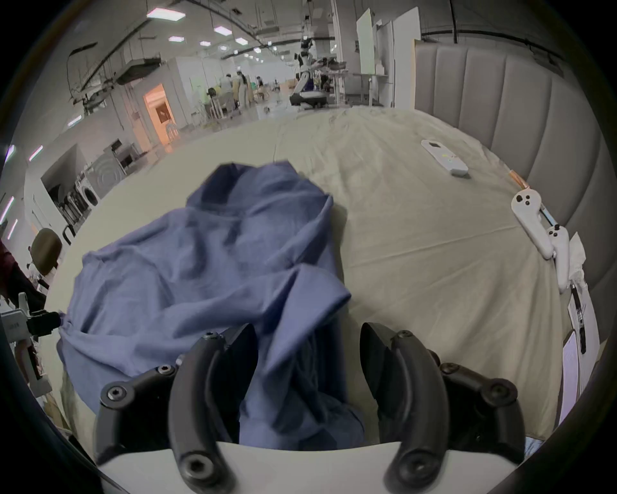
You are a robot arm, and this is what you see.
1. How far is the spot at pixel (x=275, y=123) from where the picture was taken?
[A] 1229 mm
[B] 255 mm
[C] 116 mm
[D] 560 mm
D
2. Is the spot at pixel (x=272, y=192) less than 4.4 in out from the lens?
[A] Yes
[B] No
B
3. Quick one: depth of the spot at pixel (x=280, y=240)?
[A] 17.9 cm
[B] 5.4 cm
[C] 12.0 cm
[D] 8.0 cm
A
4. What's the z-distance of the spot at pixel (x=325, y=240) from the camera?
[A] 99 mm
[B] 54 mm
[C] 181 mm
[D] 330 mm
C
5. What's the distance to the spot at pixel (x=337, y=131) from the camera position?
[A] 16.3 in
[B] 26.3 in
A
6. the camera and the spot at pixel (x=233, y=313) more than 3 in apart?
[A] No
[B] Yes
B
